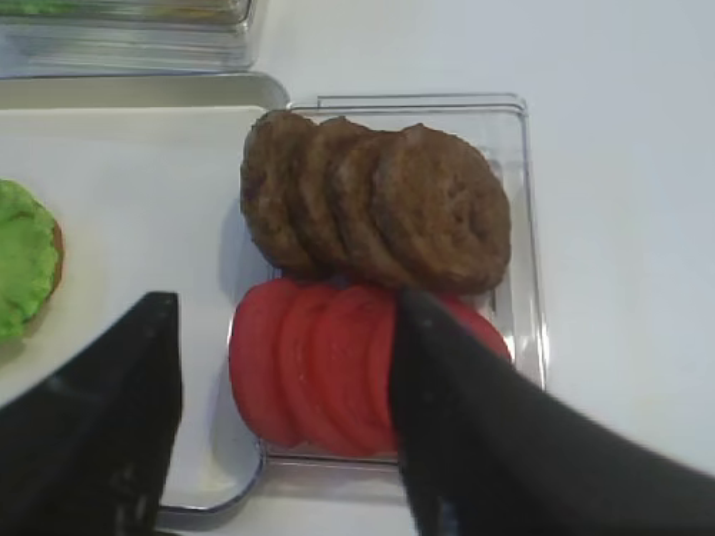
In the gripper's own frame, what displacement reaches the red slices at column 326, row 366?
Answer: Right 2.0 cm, down 11.9 cm, forward 17.6 cm
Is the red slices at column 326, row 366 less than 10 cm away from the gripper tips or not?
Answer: No
